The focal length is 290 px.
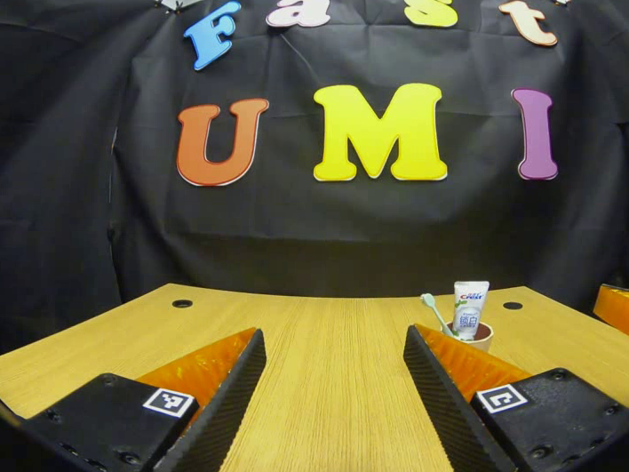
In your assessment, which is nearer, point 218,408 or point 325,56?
point 218,408

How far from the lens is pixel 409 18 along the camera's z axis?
0.642m

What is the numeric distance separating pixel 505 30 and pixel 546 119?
43.6 cm

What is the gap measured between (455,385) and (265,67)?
3.132 feet

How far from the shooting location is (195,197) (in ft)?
2.549

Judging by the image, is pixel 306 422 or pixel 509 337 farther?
pixel 509 337

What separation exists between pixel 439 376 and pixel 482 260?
714 mm

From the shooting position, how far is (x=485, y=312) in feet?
1.758

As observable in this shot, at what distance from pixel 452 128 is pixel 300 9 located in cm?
72.4

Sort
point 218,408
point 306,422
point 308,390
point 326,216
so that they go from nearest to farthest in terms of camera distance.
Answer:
point 218,408, point 306,422, point 308,390, point 326,216

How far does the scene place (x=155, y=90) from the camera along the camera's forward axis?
76.0 centimetres

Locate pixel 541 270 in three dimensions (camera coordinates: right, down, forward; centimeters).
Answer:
(67.3, 13.5, 64.7)

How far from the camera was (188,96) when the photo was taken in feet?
2.524

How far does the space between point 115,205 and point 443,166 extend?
40.15 inches

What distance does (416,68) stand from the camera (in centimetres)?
66.2

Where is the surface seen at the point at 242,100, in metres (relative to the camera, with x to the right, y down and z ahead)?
(-0.229, -0.462, 0.752)

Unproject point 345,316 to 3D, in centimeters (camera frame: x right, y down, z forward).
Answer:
(6.6, 20.8, 61.5)

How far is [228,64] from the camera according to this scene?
75.1 centimetres

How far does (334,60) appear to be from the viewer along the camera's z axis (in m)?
0.693

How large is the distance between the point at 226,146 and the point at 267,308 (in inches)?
20.59

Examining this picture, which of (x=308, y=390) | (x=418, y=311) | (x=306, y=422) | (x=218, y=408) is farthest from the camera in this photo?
(x=418, y=311)

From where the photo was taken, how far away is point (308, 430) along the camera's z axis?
0.251 meters

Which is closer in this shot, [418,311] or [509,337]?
[509,337]
